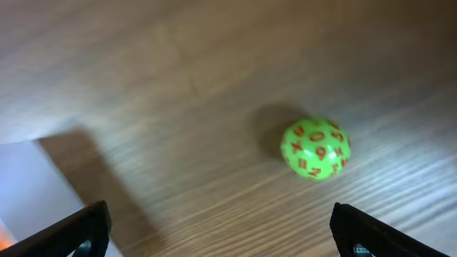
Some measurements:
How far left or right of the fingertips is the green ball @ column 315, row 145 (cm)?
8.2 centimeters to the right, more or less.
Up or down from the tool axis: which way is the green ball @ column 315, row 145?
Go down.
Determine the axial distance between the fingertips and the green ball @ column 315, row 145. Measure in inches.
About 4.7 inches, forward only.
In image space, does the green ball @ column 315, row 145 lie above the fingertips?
Yes.
